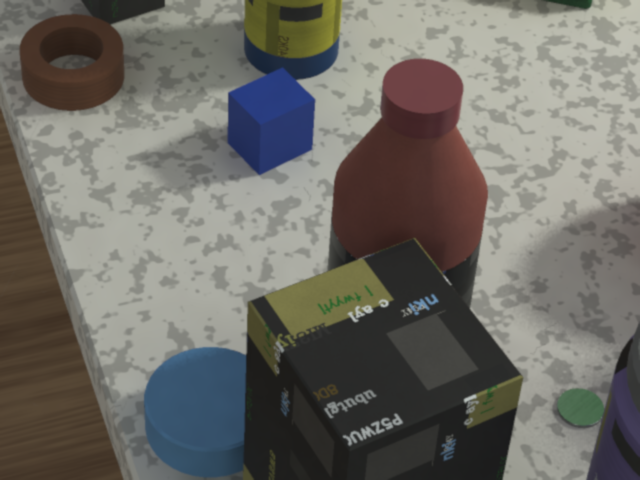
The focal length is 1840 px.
**What distance is the cylinder at (198, 411) from the camera at?
[a] 165.0 centimeters [b] 76.8 centimeters**
b

**Depth of pixel (300, 114) from the viewer?
[a] 302.2 centimeters [b] 88.2 centimeters [c] 47.7 centimeters [d] 163.3 centimeters**
b

**I'm trying to tell which is farther from the camera, pixel (479, 442) or the block at (270, 121).
[a] the block at (270, 121) [b] pixel (479, 442)**
a

**Let me know the depth of the coin at (580, 408).
[a] 135.0 centimeters [b] 227.3 centimeters [c] 47.6 centimeters [d] 80.2 centimeters**
d

**How far is pixel (502, 283) from me, looking through this camera?
[a] 147.1 centimeters [b] 49.4 centimeters [c] 85.2 centimeters [d] 254.0 centimeters**
c

**Work out how far pixel (105, 0) is from the camera's viewpoint.
[a] 94.9 centimeters [b] 154.7 centimeters**
a

